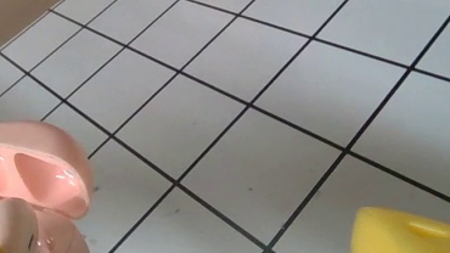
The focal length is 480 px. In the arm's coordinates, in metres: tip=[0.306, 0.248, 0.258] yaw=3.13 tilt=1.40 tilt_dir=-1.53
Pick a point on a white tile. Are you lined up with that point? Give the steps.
White tile: pixel (330, 89)
Going straight down, the gripper lands: below the image
Offset right in the image ≈ 0.074 m
Offset up in the image ≈ 0.270 m
Image right, in the arm's axes = (cos(yaw), sin(yaw)) = (cos(3.13), sin(3.13)) = (-1.000, 0.012)
Image up, in the arm's axes = (-sin(yaw), cos(yaw)) = (-0.012, -1.000)
Move = offset right × image right + offset up × image up = 0.074 × (-1.000, 0.012) + 0.270 × (-0.012, -1.000) = (-0.077, -0.269) m
Target = tip + move = (0.306, 0.248) + (-0.077, -0.269) = (0.229, -0.021) m
Distance to move = √((-0.077)² + (-0.269)²) = 0.280 m
Lined up (within 0.02 m)? 0.280 ≥ 0.02, so no
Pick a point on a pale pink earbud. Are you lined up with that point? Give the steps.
Pale pink earbud: pixel (22, 241)
Going straight down, the gripper lands: below the image
Offset right in the image ≈ -0.031 m
Offset up in the image ≈ 0.004 m
Image right, in the arm's axes = (cos(yaw), sin(yaw)) = (cos(3.13), sin(3.13)) = (-1.000, 0.012)
Image up, in the arm's axes = (-sin(yaw), cos(yaw)) = (-0.012, -1.000)
Move = offset right × image right + offset up × image up = -0.031 × (-1.000, 0.012) + 0.004 × (-0.012, -1.000) = (0.031, -0.004) m
Target = tip + move = (0.306, 0.248) + (0.031, -0.004) = (0.337, 0.244) m
Distance to move = √(0.031² + (-0.004)²) = 0.031 m
Lined up (within 0.02 m)? 0.031 ≥ 0.02, so no
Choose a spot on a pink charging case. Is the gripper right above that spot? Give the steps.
Pink charging case: pixel (24, 172)
Going straight down, the gripper lands: below the image
Offset right in the image ≈ -0.037 m
Offset up in the image ≈ 0.026 m
Image right, in the arm's axes = (cos(yaw), sin(yaw)) = (cos(3.13), sin(3.13)) = (-1.000, 0.012)
Image up, in the arm's axes = (-sin(yaw), cos(yaw)) = (-0.012, -1.000)
Move = offset right × image right + offset up × image up = -0.037 × (-1.000, 0.012) + 0.026 × (-0.012, -1.000) = (0.037, -0.026) m
Target = tip + move = (0.306, 0.248) + (0.037, -0.026) = (0.343, 0.222) m
Distance to move = √(0.037² + (-0.026)²) = 0.045 m
Lined up (within 0.02 m)? 0.045 ≥ 0.02, so no
